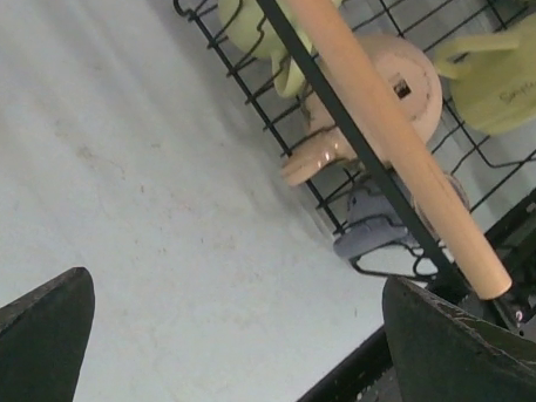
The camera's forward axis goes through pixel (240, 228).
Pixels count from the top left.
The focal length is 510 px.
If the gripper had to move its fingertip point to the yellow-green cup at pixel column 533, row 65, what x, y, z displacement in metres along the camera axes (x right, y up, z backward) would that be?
(0.236, 0.149, -0.252)
